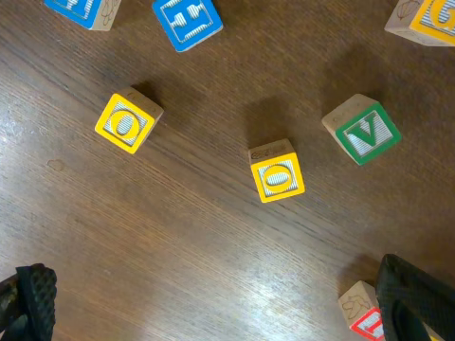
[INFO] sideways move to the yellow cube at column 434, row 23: Right 4.8 inches.
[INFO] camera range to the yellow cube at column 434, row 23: 6.3 inches.
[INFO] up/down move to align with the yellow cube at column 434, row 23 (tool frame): Up 2.8 inches.
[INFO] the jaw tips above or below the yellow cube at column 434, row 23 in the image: Below.
